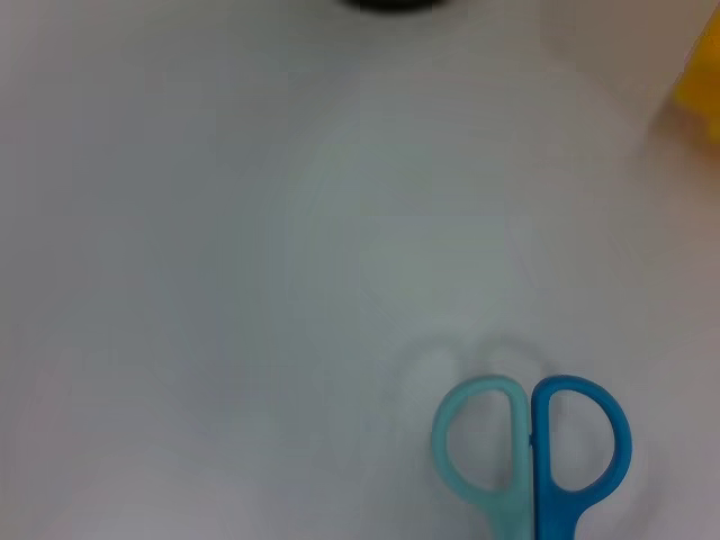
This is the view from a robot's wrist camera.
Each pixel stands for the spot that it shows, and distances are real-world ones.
**Question:** What's the length of the vector from the spot at x=624, y=110 to the spot at x=507, y=357? Use a full sentence.
**Answer:** The estimated distance from the spot at x=507, y=357 to the spot at x=624, y=110 is 9.4 cm.

**Question:** How far off is the spot at x=149, y=522 from whoever took this picture? Use a full sentence.
**Answer:** From where the picture was taken, the spot at x=149, y=522 is about 21.6 cm away.

**Question:** Camera distance of the spot at x=686, y=449? Use a full sentence.
**Answer:** The spot at x=686, y=449 appears at a camera distance of 20.7 cm.

**Question:** How far is the spot at x=624, y=110 from me, looking through this camera? Tell me briefly.
**Answer:** The spot at x=624, y=110 is at a depth of 23.5 cm.

